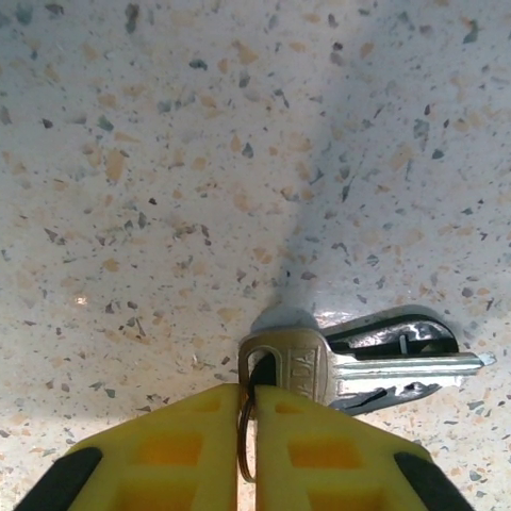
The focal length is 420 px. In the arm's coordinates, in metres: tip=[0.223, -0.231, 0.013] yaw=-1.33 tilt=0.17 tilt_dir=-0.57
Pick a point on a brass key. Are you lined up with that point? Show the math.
Brass key: pixel (297, 367)
Where the gripper would land: (245, 396)
Error right in the picture ≈ 0.011 m
Error up in the picture ≈ 0.009 m
Picture right, in the arm's axes = (cos(yaw), sin(yaw)) = (cos(-1.33), sin(-1.33)) = (0.238, -0.971)
Picture up, in the arm's axes = (-sin(yaw), cos(yaw)) = (0.971, 0.238)
Move = error right × picture right + error up × picture up = 0.011 × (0.238, -0.971) + 0.009 × (0.971, 0.238) = (0.011, -0.009) m
Target = tip + move = (0.223, -0.231) + (0.011, -0.009) = (0.234, -0.240) m
Distance to move = √(0.011² + (-0.009)²) = 0.014 m
Lined up (within 0.02 m)? 0.014 < 0.02, so yes
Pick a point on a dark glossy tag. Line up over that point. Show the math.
Dark glossy tag: pixel (393, 329)
Where the gripper would land: (245, 396)
Error right in the picture ≈ 0.033 m
Error up in the picture ≈ 0.017 m
Picture right, in the arm's axes = (cos(yaw), sin(yaw)) = (cos(-1.33), sin(-1.33)) = (0.238, -0.971)
Picture up, in the arm's axes = (-sin(yaw), cos(yaw)) = (0.971, 0.238)
Move = error right × picture right + error up × picture up = 0.033 × (0.238, -0.971) + 0.017 × (0.971, 0.238) = (0.024, -0.028) m
Target = tip + move = (0.223, -0.231) + (0.024, -0.028) = (0.247, -0.259) m
Distance to move = √(0.024² + (-0.028)²) = 0.037 m
Lined up to begin with (within 0.02 m)? 0.037 ≥ 0.02, so no
